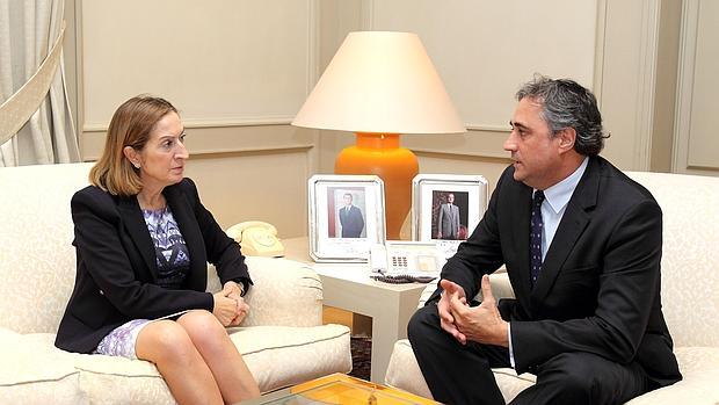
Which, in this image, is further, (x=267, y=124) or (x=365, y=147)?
(x=267, y=124)

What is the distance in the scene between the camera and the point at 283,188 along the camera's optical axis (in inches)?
198

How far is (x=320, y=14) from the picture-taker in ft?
16.5

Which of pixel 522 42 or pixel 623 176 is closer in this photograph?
pixel 623 176

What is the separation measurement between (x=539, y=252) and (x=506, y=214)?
16 centimetres

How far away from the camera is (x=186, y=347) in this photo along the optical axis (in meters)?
2.45

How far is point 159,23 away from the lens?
428 centimetres

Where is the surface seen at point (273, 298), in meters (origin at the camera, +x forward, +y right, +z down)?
(2.92, -0.27, 0.30)

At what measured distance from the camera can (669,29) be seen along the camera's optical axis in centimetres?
422

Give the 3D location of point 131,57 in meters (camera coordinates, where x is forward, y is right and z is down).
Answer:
(4.19, -1.01, -0.64)

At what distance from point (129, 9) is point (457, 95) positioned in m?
1.66

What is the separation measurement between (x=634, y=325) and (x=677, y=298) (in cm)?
58

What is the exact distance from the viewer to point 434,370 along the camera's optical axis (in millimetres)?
2488

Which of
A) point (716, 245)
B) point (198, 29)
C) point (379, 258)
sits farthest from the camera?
point (198, 29)

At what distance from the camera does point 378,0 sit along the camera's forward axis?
5.02m

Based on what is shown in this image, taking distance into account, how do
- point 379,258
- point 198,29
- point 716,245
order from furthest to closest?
point 198,29, point 379,258, point 716,245

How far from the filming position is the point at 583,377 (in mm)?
2160

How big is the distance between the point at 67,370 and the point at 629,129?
2866mm

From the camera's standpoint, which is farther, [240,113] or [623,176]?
[240,113]

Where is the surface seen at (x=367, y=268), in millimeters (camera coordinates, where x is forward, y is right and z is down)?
(3352, 27, 235)

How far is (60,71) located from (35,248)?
3.83 feet

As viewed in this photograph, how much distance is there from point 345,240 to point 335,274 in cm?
23

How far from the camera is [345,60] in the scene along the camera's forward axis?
11.8ft
